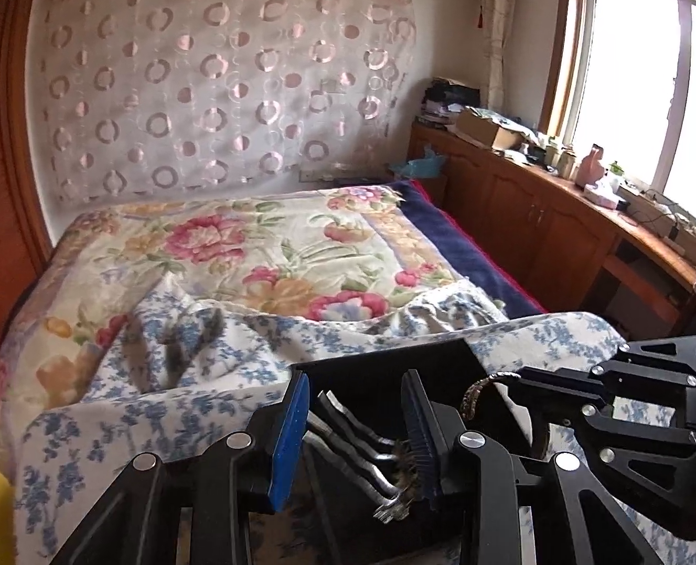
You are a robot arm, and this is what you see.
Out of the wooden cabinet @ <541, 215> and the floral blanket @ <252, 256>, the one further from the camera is the wooden cabinet.
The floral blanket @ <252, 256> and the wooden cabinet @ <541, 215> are 122.3 cm apart.
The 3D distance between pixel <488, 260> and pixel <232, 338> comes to 84.5 cm.
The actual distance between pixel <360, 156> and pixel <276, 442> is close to 210.7 cm.
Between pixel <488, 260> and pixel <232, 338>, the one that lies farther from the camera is pixel <488, 260>.
